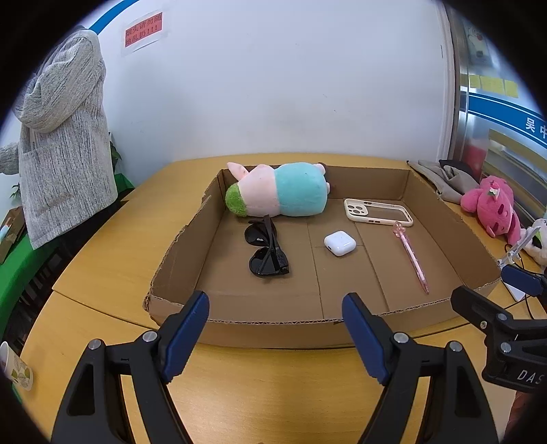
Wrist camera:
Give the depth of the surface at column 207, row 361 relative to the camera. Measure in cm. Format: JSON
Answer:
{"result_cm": 19.1}
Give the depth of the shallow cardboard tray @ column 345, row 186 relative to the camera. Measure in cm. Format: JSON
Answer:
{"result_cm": 43.6}
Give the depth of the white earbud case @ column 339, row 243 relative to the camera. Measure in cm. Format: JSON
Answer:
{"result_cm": 30.8}
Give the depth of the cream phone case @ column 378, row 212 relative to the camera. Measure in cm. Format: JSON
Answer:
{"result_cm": 39.7}
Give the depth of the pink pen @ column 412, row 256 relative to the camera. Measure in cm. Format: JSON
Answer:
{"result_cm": 28.8}
